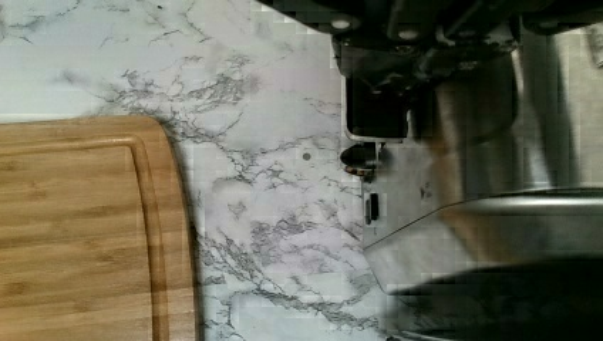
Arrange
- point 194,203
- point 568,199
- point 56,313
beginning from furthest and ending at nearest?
point 194,203, point 56,313, point 568,199

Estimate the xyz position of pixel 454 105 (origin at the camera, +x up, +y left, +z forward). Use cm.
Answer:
(2.3, -5.6, 16.8)

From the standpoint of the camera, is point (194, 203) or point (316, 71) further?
point (316, 71)

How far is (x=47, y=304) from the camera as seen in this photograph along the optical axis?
0.268 metres

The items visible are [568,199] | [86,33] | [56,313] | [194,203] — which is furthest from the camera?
[86,33]

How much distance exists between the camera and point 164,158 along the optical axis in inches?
11.88

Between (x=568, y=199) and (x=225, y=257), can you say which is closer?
(x=568, y=199)

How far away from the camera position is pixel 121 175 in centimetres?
29.6

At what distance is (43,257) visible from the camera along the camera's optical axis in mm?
277

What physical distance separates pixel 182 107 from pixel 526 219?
10.25 inches

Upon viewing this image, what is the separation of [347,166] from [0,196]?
226 millimetres

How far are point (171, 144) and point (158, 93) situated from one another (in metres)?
0.052

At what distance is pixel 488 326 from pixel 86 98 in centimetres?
33.1

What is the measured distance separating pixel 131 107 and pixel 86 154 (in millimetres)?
52

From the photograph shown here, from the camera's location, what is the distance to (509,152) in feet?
0.493

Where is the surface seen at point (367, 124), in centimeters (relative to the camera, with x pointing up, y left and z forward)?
(1.9, -2.7, 20.0)

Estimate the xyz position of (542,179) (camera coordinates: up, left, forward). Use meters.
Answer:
(-0.004, -0.076, 0.144)

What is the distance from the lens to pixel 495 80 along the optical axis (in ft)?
0.512

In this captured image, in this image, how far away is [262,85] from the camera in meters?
0.345

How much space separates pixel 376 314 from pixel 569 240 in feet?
0.582

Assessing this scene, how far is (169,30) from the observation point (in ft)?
1.164

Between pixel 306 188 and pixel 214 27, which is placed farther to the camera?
pixel 214 27

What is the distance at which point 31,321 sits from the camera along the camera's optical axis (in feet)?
0.868
